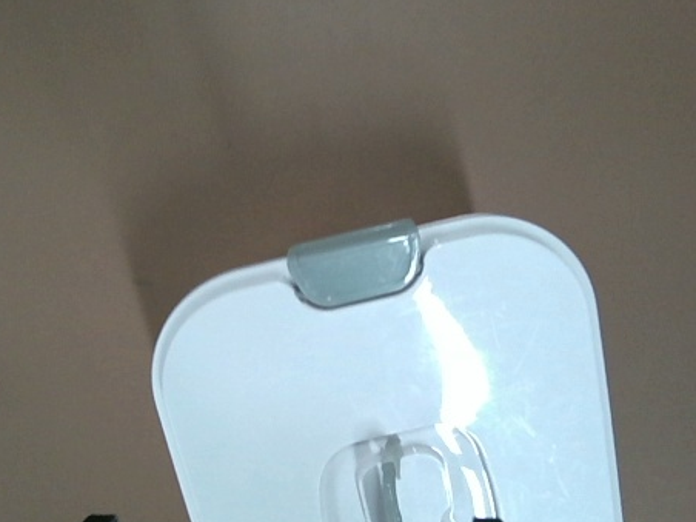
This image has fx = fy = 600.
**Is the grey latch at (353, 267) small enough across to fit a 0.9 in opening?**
no

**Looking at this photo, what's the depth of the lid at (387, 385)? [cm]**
31 cm

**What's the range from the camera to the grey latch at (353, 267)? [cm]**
29 cm

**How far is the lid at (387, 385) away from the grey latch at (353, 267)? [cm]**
7 cm

